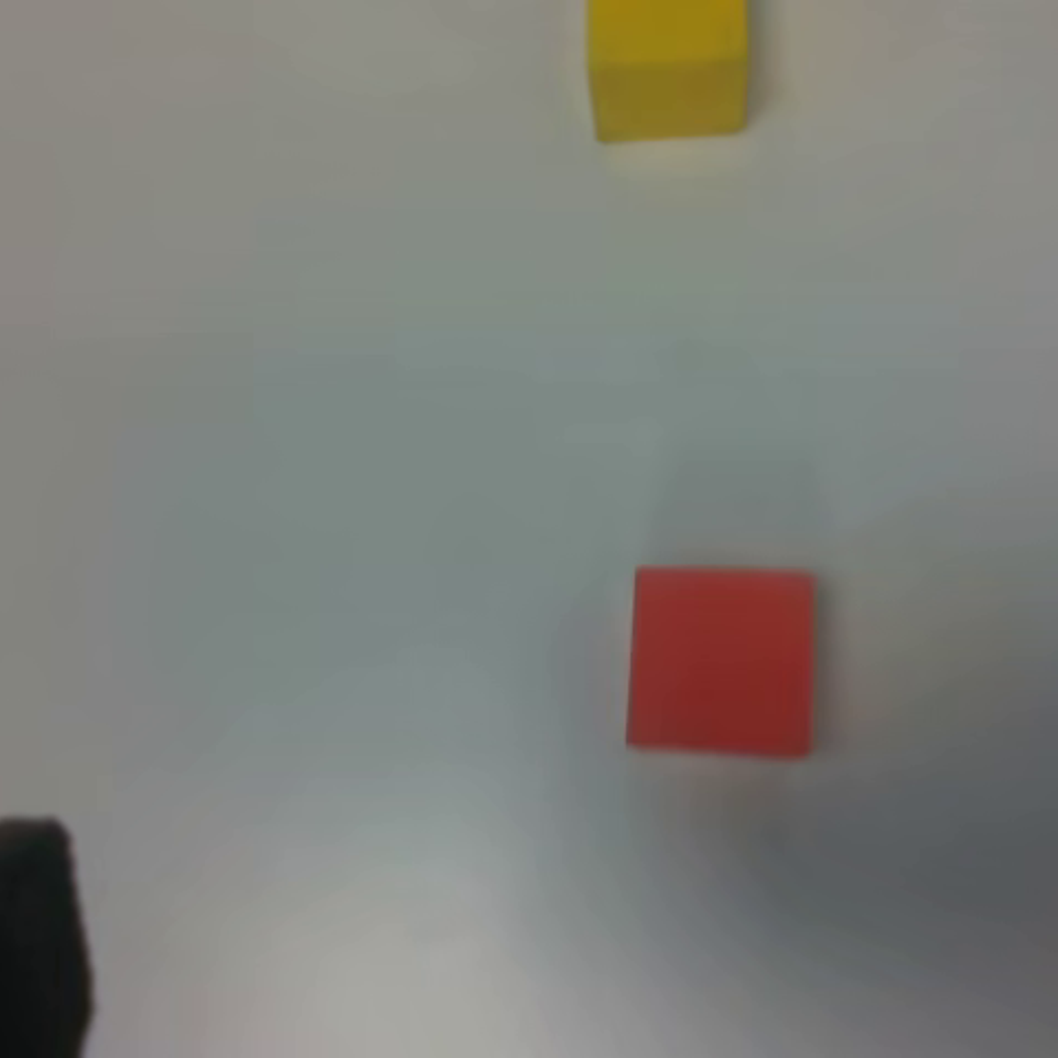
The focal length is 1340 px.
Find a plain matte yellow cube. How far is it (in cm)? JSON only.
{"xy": [695, 98], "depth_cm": 32.0}
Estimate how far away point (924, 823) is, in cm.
29.2
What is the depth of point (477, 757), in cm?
30.3
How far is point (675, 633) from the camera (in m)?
0.292
